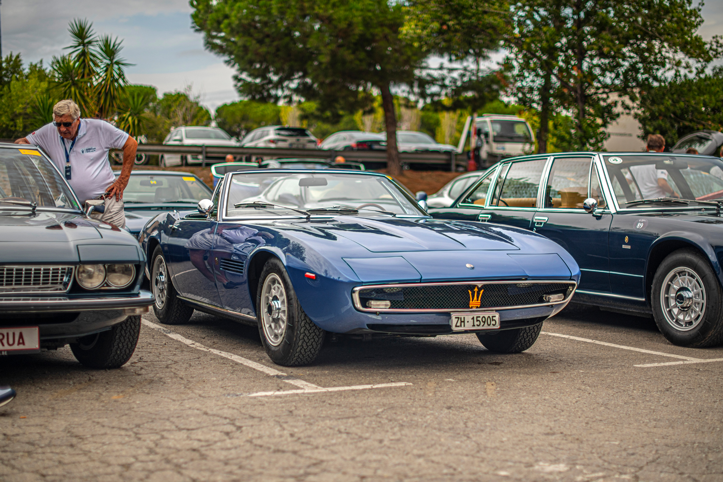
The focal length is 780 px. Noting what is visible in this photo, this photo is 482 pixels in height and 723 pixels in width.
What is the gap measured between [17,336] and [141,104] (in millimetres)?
14368

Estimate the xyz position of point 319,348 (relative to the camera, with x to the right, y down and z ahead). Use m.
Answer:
(-0.27, 0.69, 5.01)

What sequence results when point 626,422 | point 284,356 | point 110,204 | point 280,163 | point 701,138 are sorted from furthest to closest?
1. point 280,163
2. point 701,138
3. point 110,204
4. point 284,356
5. point 626,422

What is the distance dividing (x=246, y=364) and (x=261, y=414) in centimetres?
132

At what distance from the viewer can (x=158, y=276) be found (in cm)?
748

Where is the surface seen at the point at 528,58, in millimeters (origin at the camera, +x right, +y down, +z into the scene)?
(3543, -3883, 16500)

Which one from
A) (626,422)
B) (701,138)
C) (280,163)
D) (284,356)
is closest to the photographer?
(626,422)

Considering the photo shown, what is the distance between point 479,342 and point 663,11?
443 inches

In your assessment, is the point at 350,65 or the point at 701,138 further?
the point at 350,65

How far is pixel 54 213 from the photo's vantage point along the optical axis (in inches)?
205

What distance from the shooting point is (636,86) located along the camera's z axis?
626 inches

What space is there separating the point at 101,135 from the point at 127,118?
1109 cm

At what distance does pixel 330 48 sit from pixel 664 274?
17.9 m

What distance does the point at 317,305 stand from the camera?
4.70 m

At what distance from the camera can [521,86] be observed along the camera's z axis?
17.0 meters

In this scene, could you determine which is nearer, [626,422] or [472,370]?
[626,422]

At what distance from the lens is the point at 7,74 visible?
88.7 ft

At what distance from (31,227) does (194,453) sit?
1.99 m

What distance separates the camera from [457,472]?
3164mm

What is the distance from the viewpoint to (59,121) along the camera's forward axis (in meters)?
6.64

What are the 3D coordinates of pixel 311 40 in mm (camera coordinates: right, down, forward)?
(-1464, -5868, 22797)

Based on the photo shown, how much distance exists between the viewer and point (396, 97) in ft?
88.5

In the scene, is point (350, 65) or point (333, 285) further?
point (350, 65)
